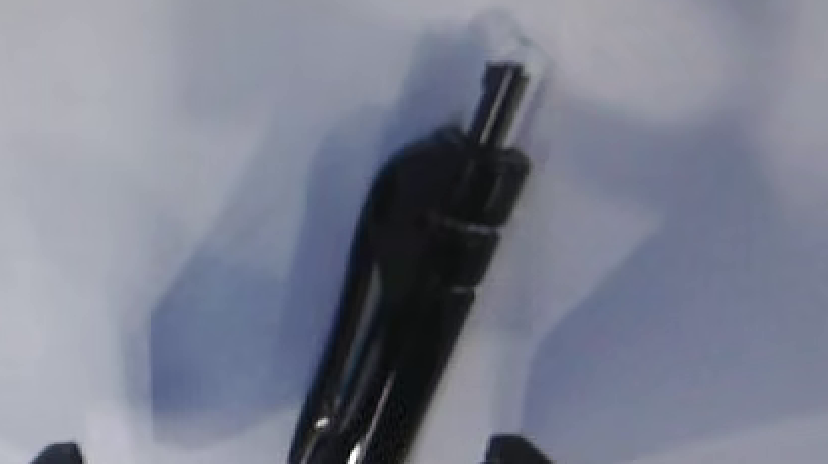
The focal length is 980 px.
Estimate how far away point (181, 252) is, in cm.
12.5
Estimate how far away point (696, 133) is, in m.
0.111
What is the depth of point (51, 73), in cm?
11.8
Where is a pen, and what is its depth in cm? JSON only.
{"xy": [443, 197], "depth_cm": 10.9}
